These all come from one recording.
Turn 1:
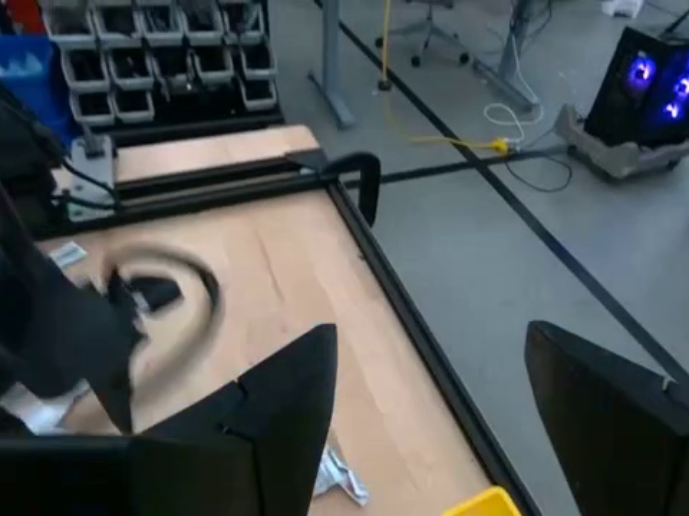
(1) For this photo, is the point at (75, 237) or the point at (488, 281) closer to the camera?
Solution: The point at (75, 237)
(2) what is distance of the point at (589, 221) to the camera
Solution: About 2.02 m
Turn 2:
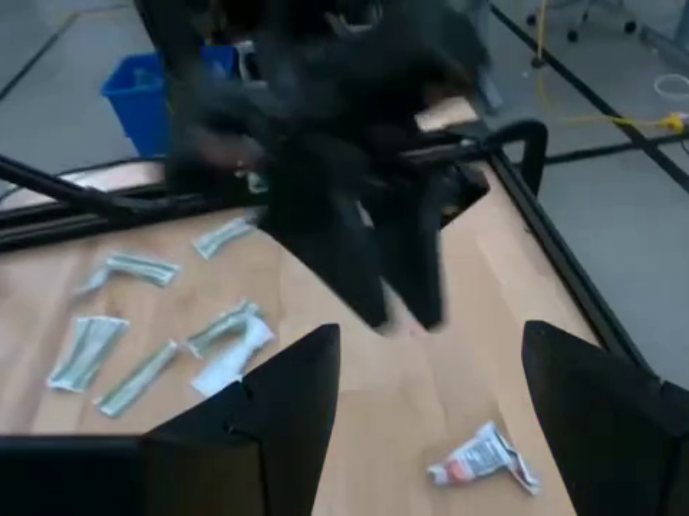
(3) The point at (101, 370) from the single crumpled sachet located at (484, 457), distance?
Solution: About 0.38 m
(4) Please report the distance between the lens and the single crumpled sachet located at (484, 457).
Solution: About 0.36 m
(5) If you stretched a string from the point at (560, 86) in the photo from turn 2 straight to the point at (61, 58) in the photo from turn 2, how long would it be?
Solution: About 3.59 m
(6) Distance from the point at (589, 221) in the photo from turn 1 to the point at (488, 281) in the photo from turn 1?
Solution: About 0.69 m
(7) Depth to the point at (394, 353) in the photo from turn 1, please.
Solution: About 0.50 m
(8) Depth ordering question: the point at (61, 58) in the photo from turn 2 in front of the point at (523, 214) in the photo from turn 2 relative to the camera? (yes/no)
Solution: No
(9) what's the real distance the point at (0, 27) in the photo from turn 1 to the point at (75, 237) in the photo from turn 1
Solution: About 2.22 m
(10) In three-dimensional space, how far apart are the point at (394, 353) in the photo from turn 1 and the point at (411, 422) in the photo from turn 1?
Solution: About 0.08 m
